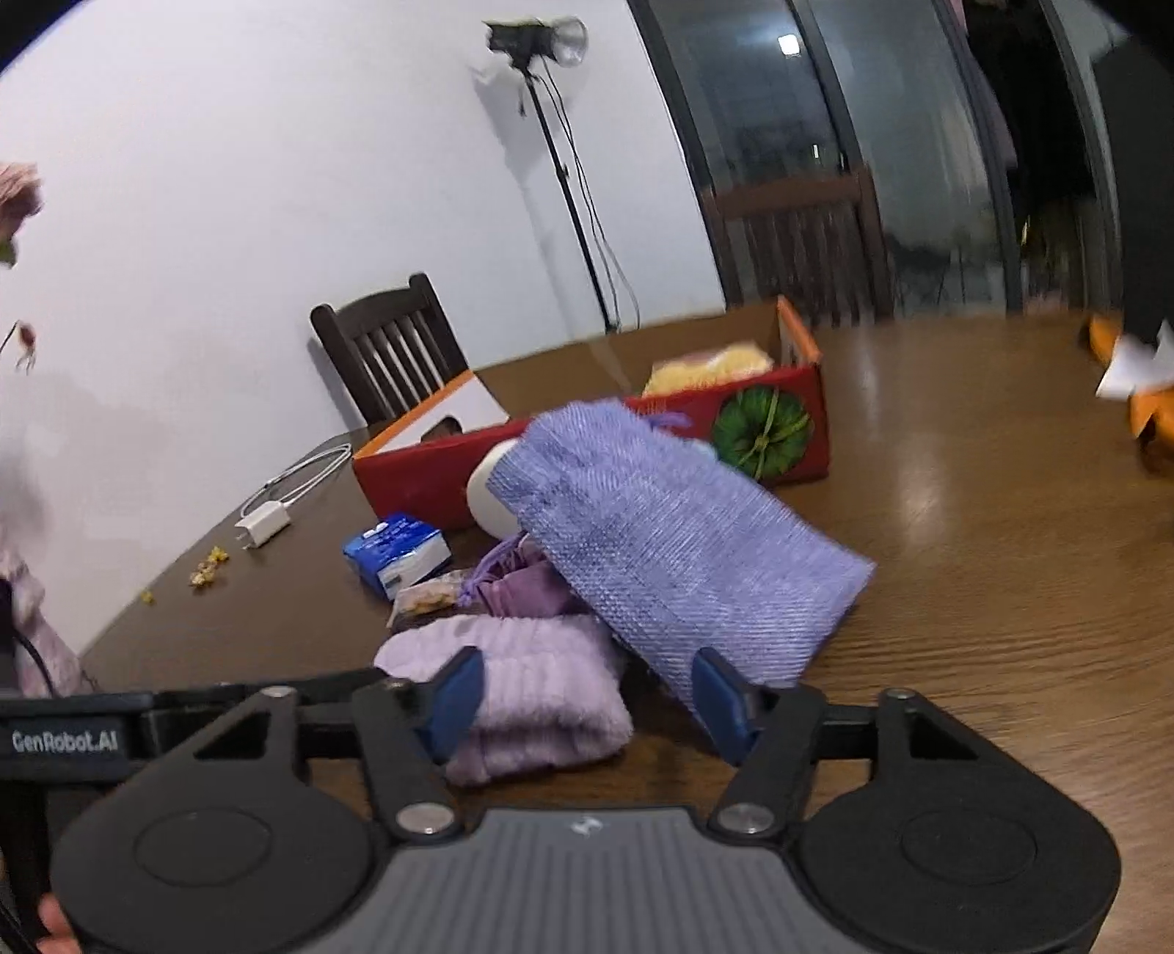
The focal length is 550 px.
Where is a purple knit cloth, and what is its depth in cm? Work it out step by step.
Position in the image: (660, 543)
Edges: (513, 447), (812, 659)
Span in the image = √((812 − 513)² + (659 − 447)²) = 367 px
Actual span ≈ 13.6 cm
Distance = focal length × actual span / span in the image = 550 × 13.6 / 367 = 20.4 cm
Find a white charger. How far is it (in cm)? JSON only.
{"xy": [265, 525], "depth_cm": 50.8}
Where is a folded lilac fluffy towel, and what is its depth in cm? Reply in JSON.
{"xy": [529, 690], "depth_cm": 17.5}
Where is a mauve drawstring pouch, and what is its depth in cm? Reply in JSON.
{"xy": [521, 587], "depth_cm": 21.8}
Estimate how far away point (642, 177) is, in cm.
157.3
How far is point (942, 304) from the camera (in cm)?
161.0
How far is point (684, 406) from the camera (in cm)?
29.1
